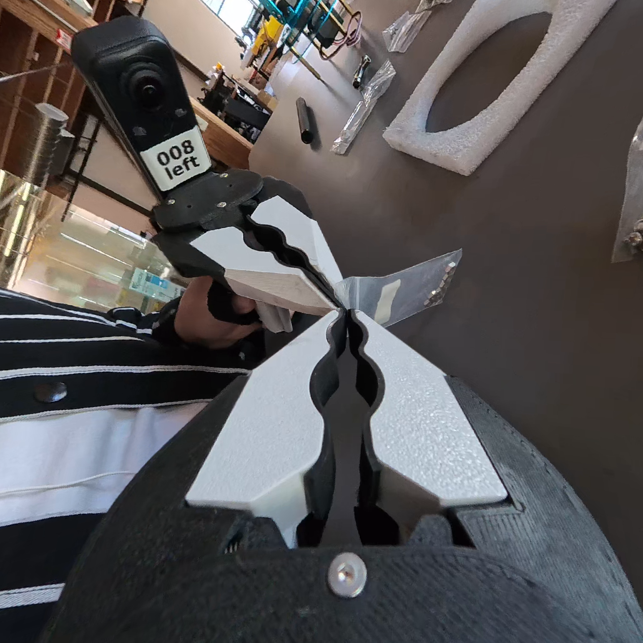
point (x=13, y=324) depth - 25.2cm.
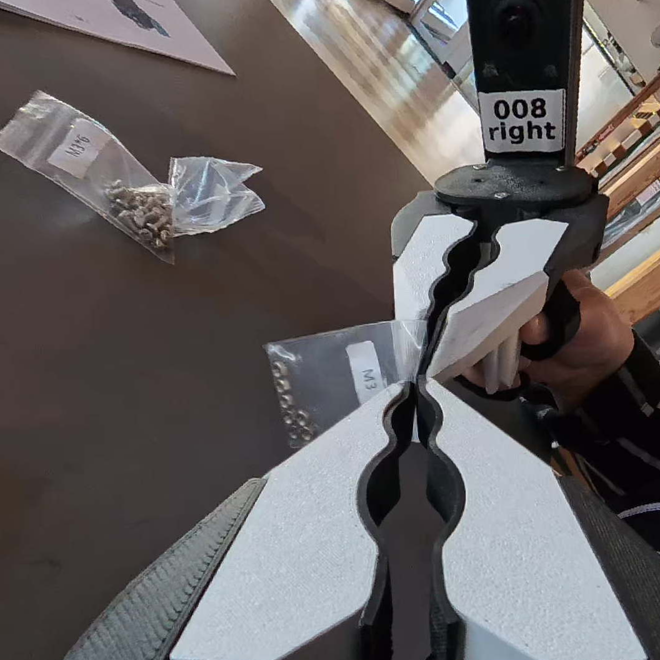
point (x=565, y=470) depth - 31.2cm.
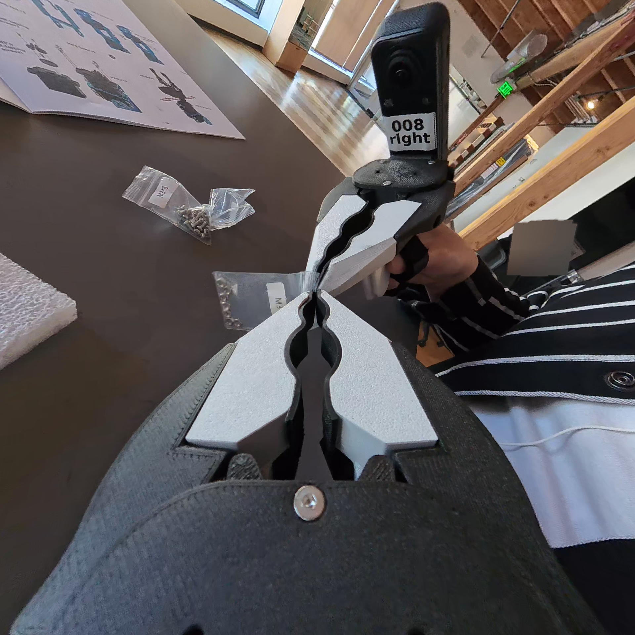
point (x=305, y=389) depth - 19.0cm.
